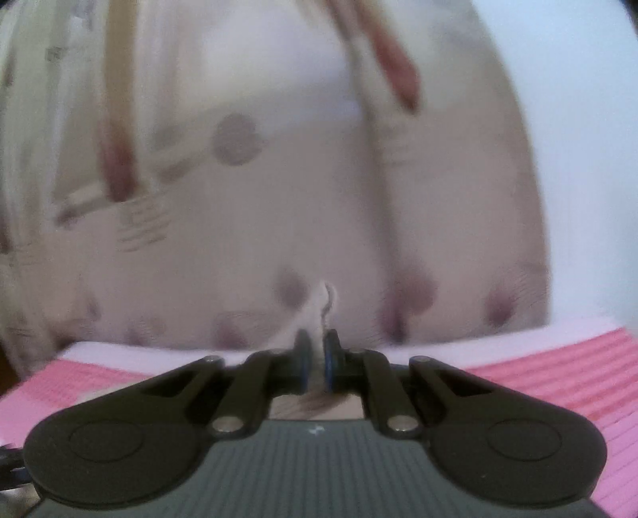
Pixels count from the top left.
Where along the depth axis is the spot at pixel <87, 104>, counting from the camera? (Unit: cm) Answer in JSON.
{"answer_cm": 39.1}
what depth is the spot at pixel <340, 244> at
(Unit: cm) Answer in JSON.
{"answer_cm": 40.3}
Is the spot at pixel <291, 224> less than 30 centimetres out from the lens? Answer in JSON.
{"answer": false}
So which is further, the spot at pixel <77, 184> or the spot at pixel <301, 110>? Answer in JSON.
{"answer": "spot at pixel <77, 184>"}
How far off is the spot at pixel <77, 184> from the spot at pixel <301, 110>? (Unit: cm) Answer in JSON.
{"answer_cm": 48.5}
